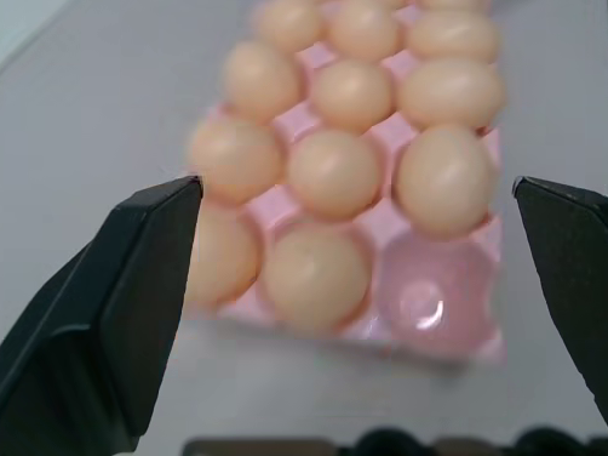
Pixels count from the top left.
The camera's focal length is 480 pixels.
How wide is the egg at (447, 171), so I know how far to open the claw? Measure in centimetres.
The egg at (447, 171): about 3.9 centimetres.
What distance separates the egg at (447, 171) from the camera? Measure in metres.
The egg at (447, 171) sits about 0.178 metres away.
